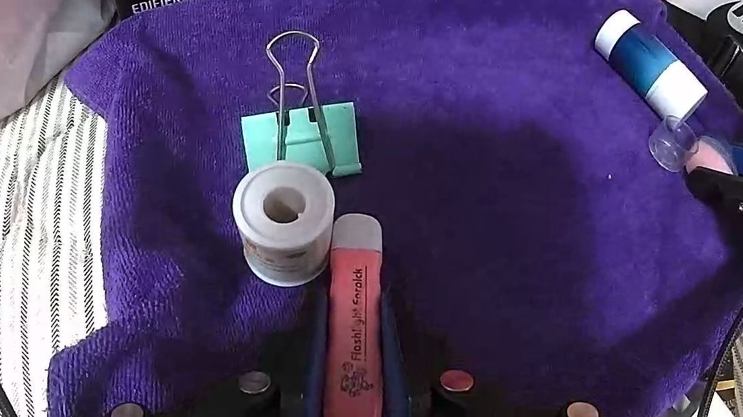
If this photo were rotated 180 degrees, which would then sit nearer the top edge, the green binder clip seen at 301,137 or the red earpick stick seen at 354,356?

The red earpick stick.

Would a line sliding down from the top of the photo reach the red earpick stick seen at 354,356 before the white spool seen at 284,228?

No.

